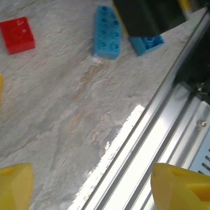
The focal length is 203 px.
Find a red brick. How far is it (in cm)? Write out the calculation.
Pixel: (17, 35)
Edge pixels: (4, 39), (31, 30)
Size in pixels = √((31 - 4)² + (39 - 30)²) = 28 px
True size ≈ 3.1 cm
Distance = focal length × true size / size in pixels = 203 × 3.1 / 28 = 22.5 cm
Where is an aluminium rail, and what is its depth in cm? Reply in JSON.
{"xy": [154, 144], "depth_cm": 25.8}
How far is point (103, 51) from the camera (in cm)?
24.8
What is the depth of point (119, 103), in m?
0.258
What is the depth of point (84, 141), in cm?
24.0
